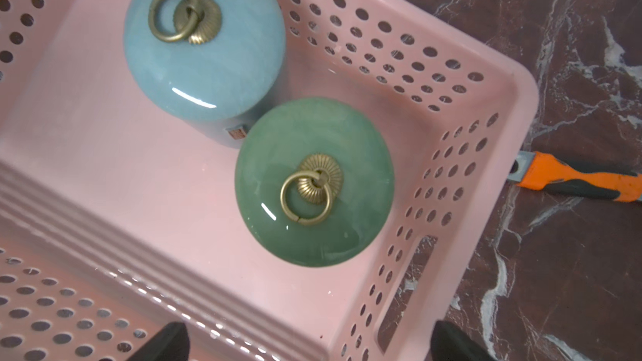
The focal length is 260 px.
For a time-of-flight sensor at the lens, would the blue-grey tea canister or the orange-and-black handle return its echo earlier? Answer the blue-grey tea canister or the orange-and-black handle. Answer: the blue-grey tea canister
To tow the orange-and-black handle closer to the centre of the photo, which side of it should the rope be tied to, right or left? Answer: left
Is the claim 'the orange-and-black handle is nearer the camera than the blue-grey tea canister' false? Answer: yes
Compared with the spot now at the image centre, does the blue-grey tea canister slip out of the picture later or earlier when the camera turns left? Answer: later
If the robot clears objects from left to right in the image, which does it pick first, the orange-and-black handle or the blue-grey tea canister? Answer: the blue-grey tea canister
